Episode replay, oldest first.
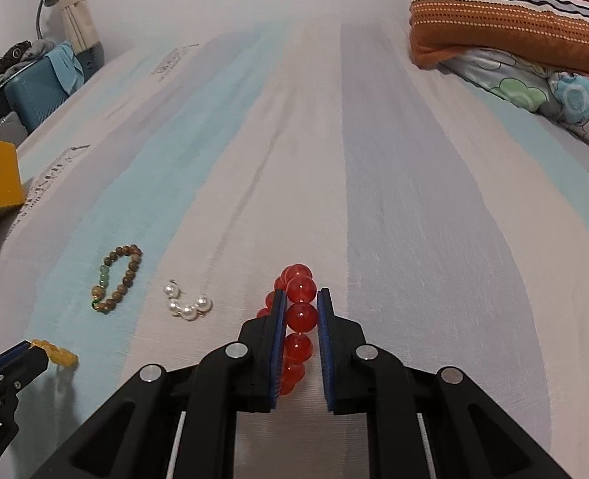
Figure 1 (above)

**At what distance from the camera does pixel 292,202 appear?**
25.0 centimetres

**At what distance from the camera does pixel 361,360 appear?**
7.1 centimetres

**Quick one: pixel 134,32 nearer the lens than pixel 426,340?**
no

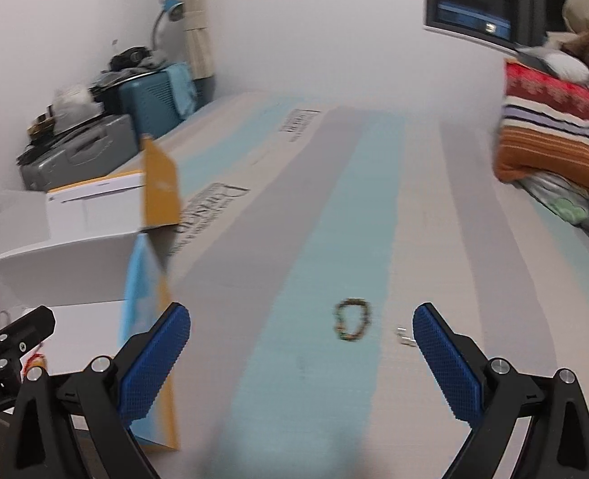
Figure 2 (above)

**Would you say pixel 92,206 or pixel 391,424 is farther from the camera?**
pixel 92,206

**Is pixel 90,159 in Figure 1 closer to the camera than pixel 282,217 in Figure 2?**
yes

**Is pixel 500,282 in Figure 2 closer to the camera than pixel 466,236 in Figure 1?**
no

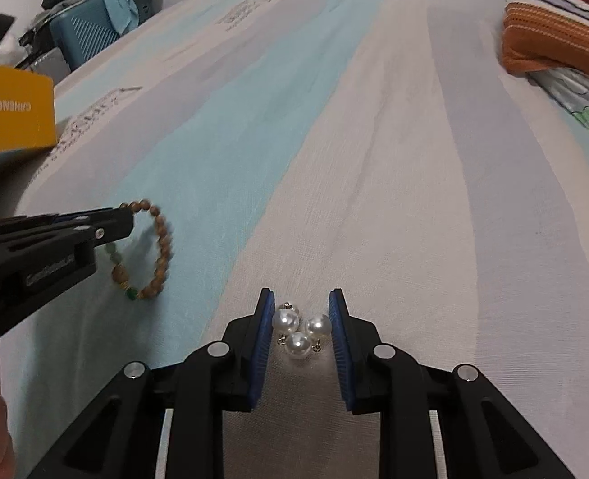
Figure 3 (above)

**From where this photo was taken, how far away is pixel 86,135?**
29.9 centimetres

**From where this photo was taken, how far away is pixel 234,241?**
17.9 centimetres

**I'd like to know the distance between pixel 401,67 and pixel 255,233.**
37.3 centimetres

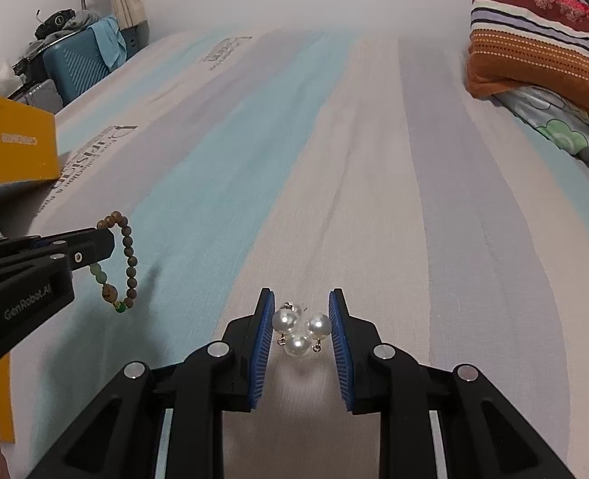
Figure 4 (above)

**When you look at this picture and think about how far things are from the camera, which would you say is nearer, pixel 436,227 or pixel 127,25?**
pixel 436,227

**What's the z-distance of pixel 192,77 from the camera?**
60.2 centimetres

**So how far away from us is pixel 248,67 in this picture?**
59.6 centimetres

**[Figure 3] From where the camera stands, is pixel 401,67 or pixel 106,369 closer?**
pixel 106,369

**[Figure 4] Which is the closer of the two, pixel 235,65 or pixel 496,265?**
pixel 496,265

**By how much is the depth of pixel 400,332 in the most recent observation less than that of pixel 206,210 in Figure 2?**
37.9 centimetres

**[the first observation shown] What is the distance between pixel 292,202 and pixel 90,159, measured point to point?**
38.6 centimetres

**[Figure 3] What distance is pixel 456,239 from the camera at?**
17.1 centimetres

